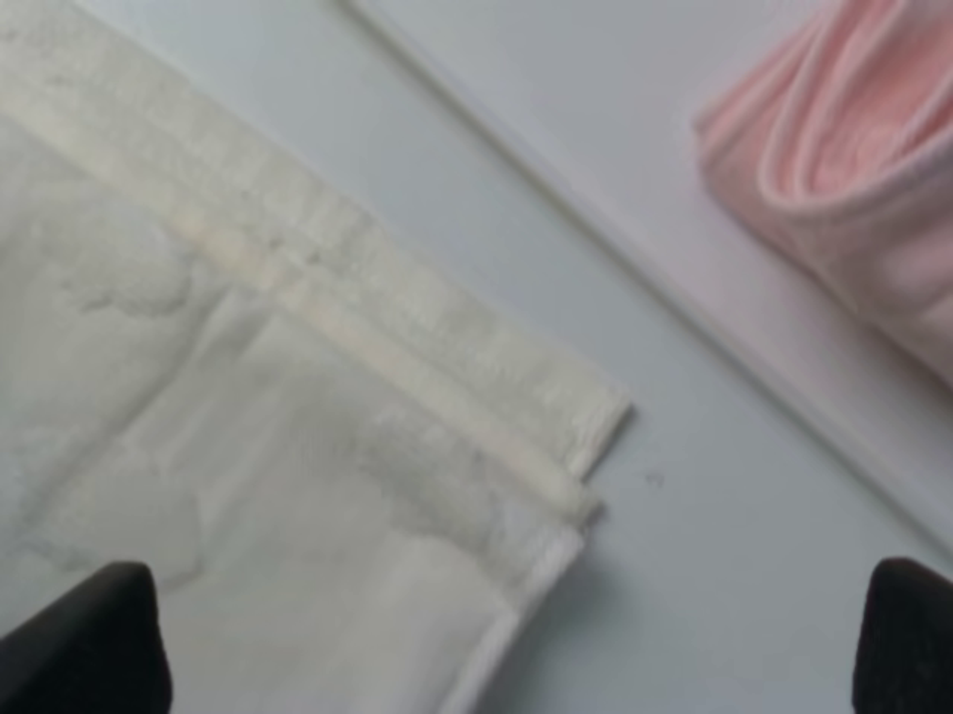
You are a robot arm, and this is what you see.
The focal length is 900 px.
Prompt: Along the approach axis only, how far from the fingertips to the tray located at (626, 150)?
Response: 14.6 cm

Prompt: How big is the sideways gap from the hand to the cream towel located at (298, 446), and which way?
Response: left by 4.8 cm

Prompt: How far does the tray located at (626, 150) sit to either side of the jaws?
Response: right by 3.6 cm

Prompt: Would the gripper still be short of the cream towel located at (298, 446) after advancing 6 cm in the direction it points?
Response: yes

